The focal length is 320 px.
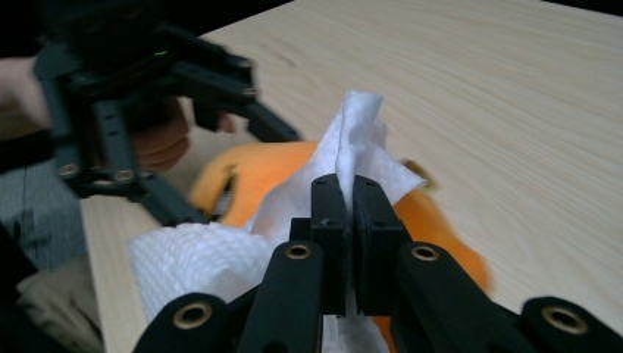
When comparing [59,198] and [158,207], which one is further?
[59,198]

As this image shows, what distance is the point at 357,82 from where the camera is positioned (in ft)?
1.147

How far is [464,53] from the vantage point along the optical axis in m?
0.363

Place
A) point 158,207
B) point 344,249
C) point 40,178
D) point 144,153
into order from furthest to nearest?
point 40,178, point 144,153, point 158,207, point 344,249

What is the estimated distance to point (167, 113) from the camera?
208 mm

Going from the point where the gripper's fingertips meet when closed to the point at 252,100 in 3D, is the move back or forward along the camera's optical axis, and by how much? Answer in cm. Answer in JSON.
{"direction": "forward", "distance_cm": 6.9}

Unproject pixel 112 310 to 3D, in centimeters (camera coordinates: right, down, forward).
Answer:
(-12.8, 8.7, 20.5)

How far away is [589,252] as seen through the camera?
19.0 cm

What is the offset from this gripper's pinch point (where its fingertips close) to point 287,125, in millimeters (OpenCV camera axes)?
(-22, -35, 65)

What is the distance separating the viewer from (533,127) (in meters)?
0.269

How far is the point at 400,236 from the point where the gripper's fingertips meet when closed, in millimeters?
44

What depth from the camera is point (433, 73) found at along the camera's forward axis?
344 mm

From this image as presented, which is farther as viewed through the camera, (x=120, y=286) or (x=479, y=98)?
(x=479, y=98)

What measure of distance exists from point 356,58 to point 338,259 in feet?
1.173

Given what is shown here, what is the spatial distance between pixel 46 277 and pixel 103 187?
28.5 cm

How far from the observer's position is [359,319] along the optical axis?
0.267 ft

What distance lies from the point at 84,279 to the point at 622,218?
1.475 feet

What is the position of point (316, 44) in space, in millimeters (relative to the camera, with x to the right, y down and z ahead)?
(7, -176, 426)

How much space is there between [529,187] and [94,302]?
38.8 centimetres

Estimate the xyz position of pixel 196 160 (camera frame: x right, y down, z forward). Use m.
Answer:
(-0.107, -0.014, 0.298)

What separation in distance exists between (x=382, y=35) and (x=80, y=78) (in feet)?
1.182

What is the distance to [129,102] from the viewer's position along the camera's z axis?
0.177 metres

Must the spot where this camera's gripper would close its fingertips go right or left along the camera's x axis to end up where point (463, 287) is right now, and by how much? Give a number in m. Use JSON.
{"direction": "right", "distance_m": 0.018}

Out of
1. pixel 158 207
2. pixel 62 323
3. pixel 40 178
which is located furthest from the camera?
pixel 40 178

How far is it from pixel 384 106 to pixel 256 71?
0.573 feet

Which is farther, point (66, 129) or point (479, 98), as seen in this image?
point (479, 98)

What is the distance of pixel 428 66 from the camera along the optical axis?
0.354m
